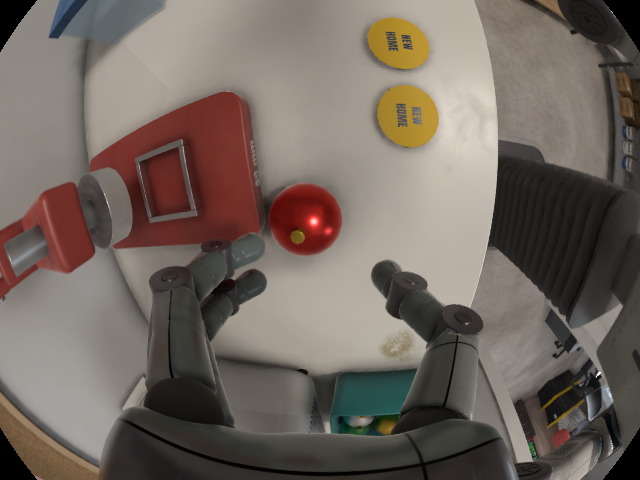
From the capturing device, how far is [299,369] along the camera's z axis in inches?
12.17

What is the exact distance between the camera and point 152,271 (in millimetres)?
263

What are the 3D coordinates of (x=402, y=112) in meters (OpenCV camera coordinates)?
(0.068, -0.105, 0.155)

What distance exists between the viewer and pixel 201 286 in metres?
0.077

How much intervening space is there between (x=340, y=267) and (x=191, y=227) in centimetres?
15.9

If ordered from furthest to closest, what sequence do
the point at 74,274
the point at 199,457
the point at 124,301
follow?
the point at 124,301, the point at 74,274, the point at 199,457

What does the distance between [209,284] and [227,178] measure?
12.5cm

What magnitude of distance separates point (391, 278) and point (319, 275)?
0.427 ft

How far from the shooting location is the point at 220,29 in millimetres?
133

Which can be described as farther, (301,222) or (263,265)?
(263,265)

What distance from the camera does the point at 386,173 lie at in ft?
0.600

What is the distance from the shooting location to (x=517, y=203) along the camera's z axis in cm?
42.3

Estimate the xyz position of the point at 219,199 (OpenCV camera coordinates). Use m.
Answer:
(-0.091, -0.037, 0.187)

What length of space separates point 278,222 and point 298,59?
0.143m

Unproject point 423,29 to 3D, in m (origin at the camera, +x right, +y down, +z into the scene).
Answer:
(0.093, -0.188, 0.121)

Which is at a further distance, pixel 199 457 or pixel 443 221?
pixel 443 221

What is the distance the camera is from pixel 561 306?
256mm

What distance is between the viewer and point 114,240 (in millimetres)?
108

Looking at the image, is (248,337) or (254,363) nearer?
(248,337)

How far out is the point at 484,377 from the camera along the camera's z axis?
2.283 ft

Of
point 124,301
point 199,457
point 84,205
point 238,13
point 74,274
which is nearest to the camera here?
point 199,457

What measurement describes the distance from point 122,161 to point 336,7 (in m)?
0.277

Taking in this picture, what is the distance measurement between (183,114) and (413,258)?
264mm
